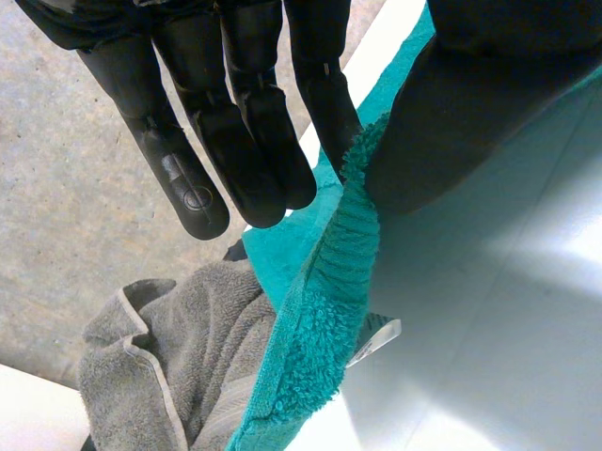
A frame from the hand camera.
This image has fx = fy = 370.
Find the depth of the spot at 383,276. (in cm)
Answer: Around 25.9 centimeters.
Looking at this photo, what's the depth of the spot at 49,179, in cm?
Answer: Around 57.5 centimeters.
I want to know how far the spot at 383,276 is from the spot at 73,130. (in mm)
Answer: Around 560 millimeters.
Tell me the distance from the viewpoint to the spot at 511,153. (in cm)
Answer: Around 22.2 centimeters.
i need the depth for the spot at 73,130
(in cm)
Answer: Around 57.9 centimeters.
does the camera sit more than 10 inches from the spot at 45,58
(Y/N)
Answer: Y.
